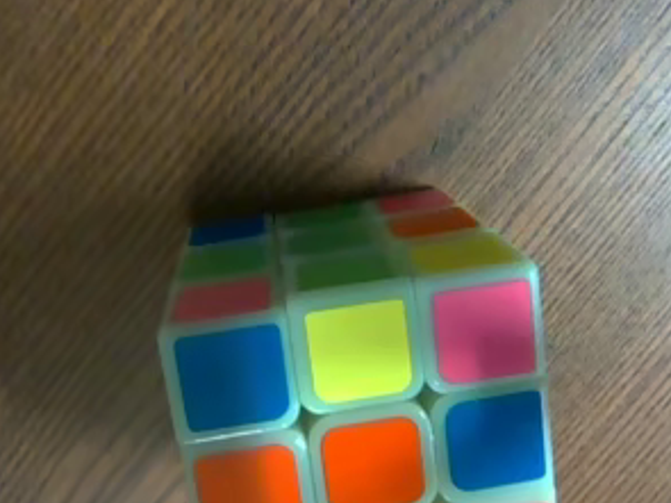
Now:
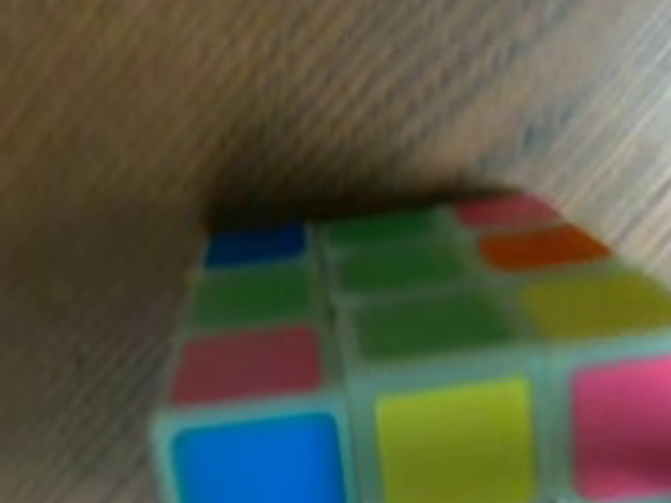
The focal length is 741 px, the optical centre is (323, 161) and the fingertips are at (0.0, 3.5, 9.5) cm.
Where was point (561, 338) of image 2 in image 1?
[425, 274]
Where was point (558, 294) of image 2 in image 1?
[431, 250]
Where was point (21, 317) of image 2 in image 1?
[46, 293]
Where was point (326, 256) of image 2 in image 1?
[279, 234]
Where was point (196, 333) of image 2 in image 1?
[186, 283]
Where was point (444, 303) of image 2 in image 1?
[356, 258]
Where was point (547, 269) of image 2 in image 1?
[429, 236]
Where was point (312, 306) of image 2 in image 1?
[267, 264]
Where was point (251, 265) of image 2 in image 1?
[224, 242]
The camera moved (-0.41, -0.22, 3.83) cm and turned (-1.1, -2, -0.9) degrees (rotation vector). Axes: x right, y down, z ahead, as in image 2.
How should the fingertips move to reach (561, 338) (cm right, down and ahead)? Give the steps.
Match in image 1: (425, 274)
Lens distortion: small
Without the rotation = (425, 274) rotated by (1.1, 2, 0.9) degrees = (449, 262)
Disparity in x = 449 − 561 = -112 px
Pixels from centre = 449 − 323 = 126 px
Depth = (focal length × move right − pixels from centre × move ahead) ÷ disparity = (741 × (-0.41) − 126 × 3.83) ÷ (-112) = (-303.81 − 482.58) ÷ (-112) = -786.39 ÷ (-112) = 7.0 cm
Right of the camera = (x − centre x) × depth ÷ focal length = (561 − 323) × 7.0 ÷ 741 = 2.2 cm
Down from the camera = (y − centre y) × depth ÷ focal length = (338 − 161) × 7.0 ÷ 741 = 1.7 cm
Offset = (right, down, depth) − fingertips = (2.2, 1.7, 7.0) − (0.0, 3.5, 9.5) = (2.2, -1.8, -2.5) cm
Is that point where the fingertips would close? no
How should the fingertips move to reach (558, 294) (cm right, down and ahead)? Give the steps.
Match in image 1: (431, 250)
Lens distortion: small
Without the rotation = (431, 250) rotated by (1.1, 2, 0.9) degrees = (456, 238)
Disparity in x = 456 − 558 = -102 px
Pixels from centre = 456 − 323 = 133 px
Depth = (focal length × move right − pixels from centre × move ahead) ÷ disparity = (741 × (-0.41) − 133 × 3.83) ÷ (-102) = (-303.81 − 509.39) ÷ (-102) = -813.2 ÷ (-102) = 8.0 cm
Right of the camera = (x − centre x) × depth ÷ focal length = (558 − 323) × 8.0 ÷ 741 = 2.5 cm
Down from the camera = (y − centre y) × depth ÷ focal length = (294 − 161) × 8.0 ÷ 741 = 1.4 cm
Offset = (right, down, depth) − fingertips = (2.5, 1.4, 8.0) − (0.0, 3.5, 9.5) = (2.5, -2.1, -1.5) cm
Is that point where the fingertips would close? no
